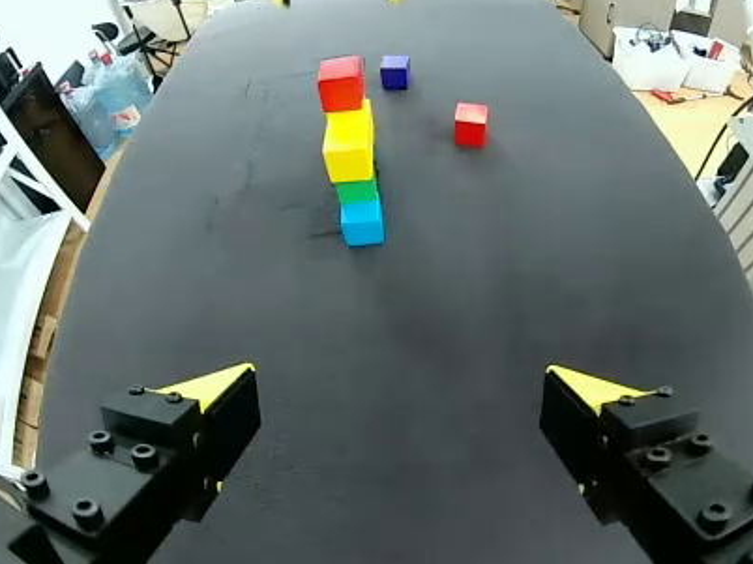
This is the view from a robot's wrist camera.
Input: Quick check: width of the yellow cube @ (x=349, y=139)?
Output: 1.3 inches
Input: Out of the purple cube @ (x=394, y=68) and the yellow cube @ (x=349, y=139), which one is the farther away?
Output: the purple cube
